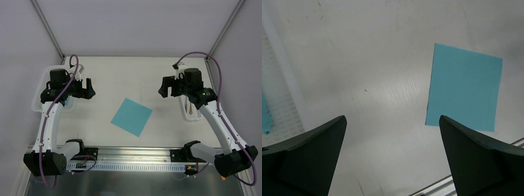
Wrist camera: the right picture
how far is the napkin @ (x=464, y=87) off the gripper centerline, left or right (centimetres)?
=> For the napkin @ (x=464, y=87): 18.1cm right.
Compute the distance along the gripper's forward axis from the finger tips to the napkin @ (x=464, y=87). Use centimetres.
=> 20.3cm ahead.
